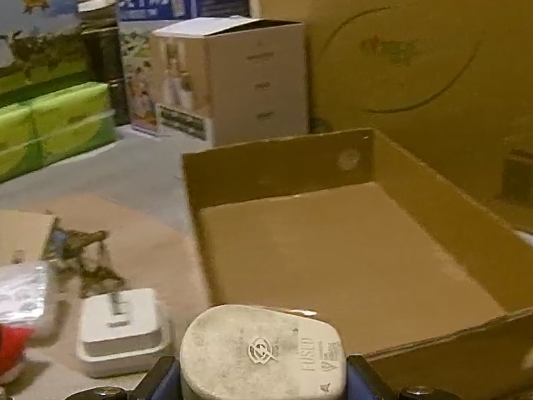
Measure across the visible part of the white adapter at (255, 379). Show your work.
True span ≈ 4.1 cm
Edges: (179, 362), (341, 398)
Apparent span = √((341 - 179)² + (398 - 362)²) = 166 px
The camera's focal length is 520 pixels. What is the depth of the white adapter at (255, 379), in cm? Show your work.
Depth = focal length · true span / apparent span = 520 · 4.1 / 166 = 12.8 cm
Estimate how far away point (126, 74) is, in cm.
79.4
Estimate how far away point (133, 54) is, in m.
0.753
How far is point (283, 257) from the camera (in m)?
0.451
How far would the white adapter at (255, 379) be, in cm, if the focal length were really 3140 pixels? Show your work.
Depth = focal length · true span / apparent span = 3140 · 4.1 / 166 = 77.6 cm
